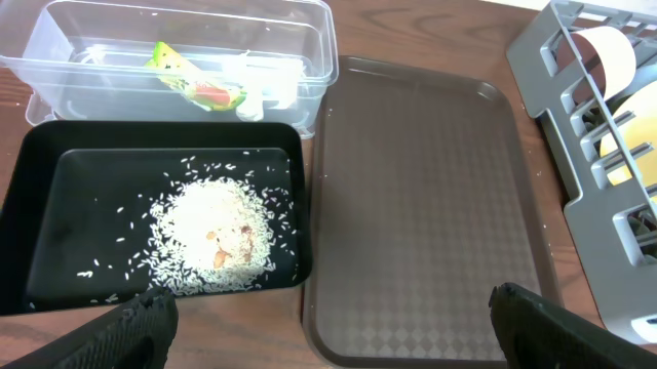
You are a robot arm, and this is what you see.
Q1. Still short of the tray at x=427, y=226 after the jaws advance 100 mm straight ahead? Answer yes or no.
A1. Yes

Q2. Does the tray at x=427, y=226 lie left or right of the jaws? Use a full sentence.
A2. From the hand's current position, the tray at x=427, y=226 is to the right.

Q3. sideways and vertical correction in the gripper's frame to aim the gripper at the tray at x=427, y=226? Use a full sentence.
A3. The gripper should go 118 mm to the right and 151 mm down.

